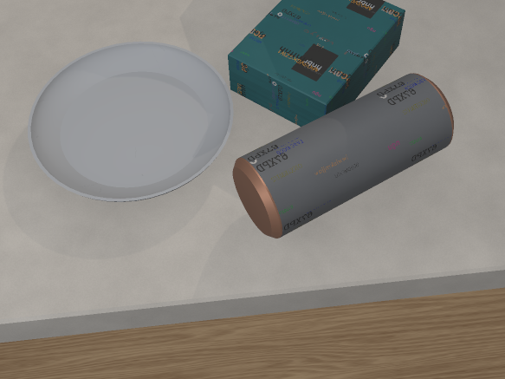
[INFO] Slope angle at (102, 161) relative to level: 0°
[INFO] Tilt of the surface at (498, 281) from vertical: 0°
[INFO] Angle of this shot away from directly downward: 33°
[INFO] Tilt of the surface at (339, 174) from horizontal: 51°
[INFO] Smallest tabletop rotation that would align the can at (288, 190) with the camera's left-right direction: 31°
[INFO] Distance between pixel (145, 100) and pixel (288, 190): 15 cm
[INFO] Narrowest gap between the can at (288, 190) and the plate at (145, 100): 2 cm
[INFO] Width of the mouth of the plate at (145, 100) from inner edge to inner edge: 13 cm
